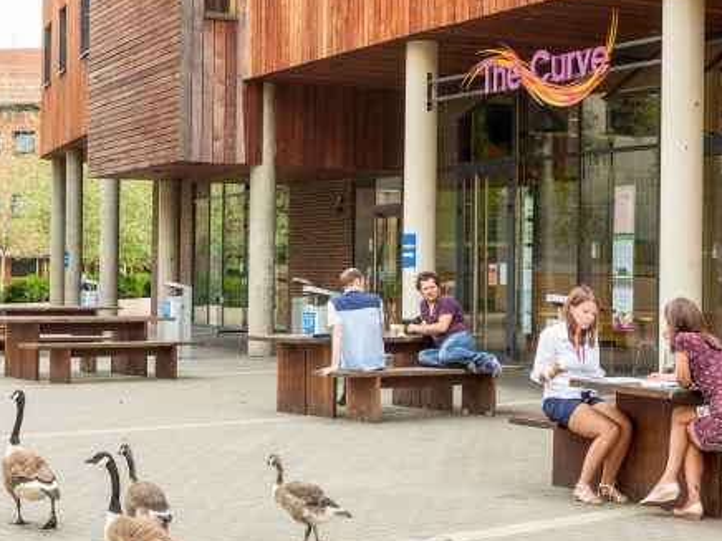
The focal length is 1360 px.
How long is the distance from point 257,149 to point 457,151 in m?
3.42

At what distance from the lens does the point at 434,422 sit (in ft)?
45.9

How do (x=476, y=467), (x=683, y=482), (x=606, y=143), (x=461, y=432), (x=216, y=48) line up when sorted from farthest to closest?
(x=216, y=48)
(x=606, y=143)
(x=461, y=432)
(x=476, y=467)
(x=683, y=482)

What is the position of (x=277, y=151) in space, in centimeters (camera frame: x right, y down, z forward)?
(-145, -207, 2364)

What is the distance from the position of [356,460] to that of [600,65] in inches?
263

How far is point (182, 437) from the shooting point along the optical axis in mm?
12509

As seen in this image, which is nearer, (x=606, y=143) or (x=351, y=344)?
(x=351, y=344)

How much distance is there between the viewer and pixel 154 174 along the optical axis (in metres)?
27.1

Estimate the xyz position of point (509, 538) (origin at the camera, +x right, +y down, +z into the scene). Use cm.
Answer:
(86, 155, 790)

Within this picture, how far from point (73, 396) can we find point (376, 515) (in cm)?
878

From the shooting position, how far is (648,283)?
59.6 ft

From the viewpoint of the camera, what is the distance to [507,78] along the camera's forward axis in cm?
1752

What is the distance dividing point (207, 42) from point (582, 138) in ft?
22.2

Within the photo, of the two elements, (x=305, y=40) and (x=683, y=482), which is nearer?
(x=683, y=482)

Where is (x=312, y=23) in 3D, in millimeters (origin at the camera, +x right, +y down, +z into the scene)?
(-724, -3656, 20203)

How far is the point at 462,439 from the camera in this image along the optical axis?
1260 cm

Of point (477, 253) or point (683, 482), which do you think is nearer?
point (683, 482)

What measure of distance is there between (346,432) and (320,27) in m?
8.66

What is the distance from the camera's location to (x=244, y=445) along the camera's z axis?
11949 millimetres

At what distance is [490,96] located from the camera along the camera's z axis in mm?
21806

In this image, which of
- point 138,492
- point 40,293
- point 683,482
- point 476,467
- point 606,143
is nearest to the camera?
point 138,492

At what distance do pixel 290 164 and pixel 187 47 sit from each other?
2.78m

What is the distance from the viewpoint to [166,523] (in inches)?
282
